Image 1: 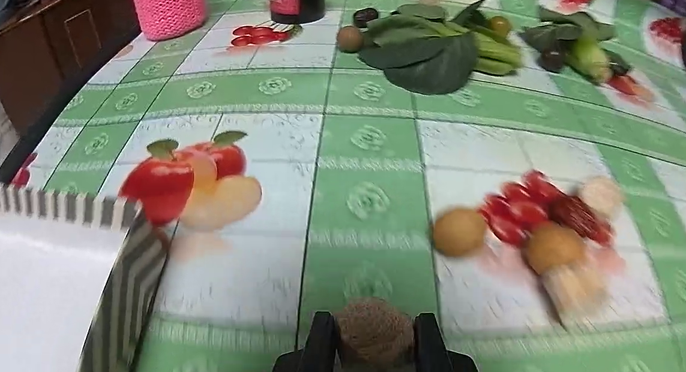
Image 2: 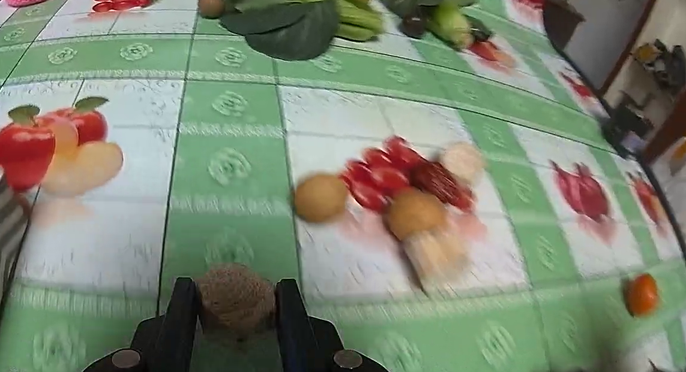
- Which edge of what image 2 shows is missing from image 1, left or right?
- Right.
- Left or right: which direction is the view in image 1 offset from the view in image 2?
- Left.
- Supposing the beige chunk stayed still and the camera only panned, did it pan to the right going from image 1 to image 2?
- Yes.
